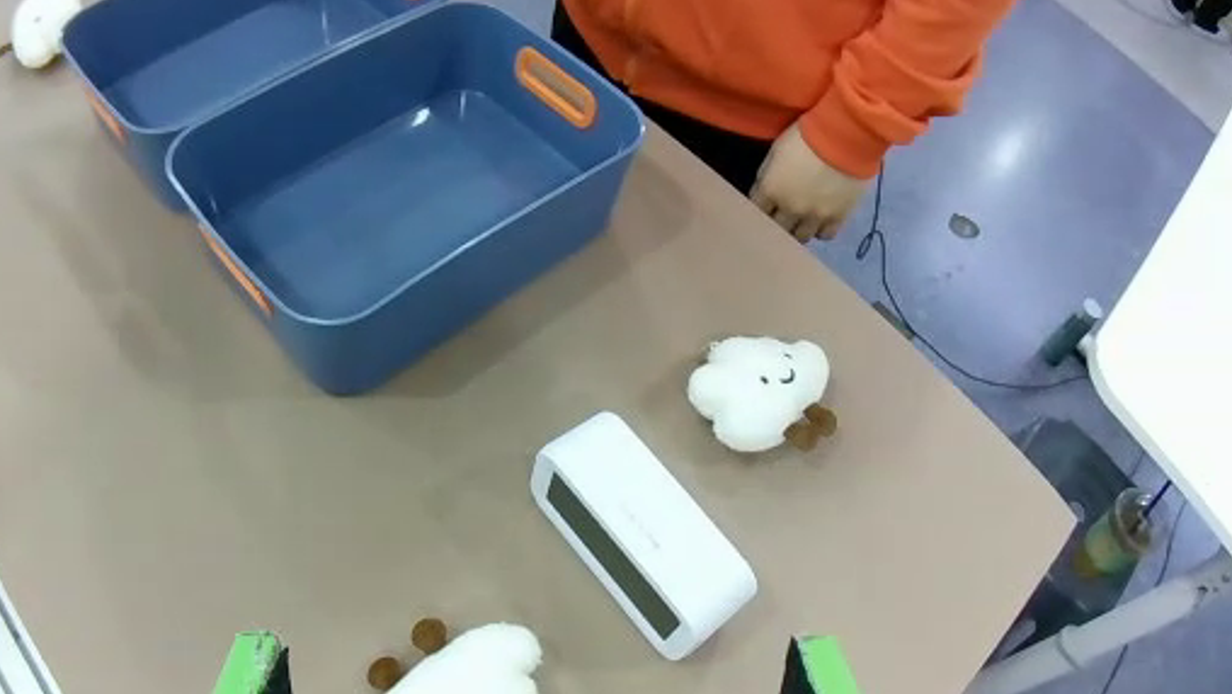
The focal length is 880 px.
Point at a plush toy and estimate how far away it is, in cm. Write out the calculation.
Location: (757, 389)
Endpoints: (689, 394), (823, 394)
Apparent span = 823 - 689 = 134 px
True span ≈ 8.7 cm
Depth = focal length * true span / apparent span = 880 * 8.7 / 134 = 57.1 cm
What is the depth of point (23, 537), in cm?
49.7
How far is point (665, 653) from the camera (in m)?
0.482
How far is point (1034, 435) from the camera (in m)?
1.149
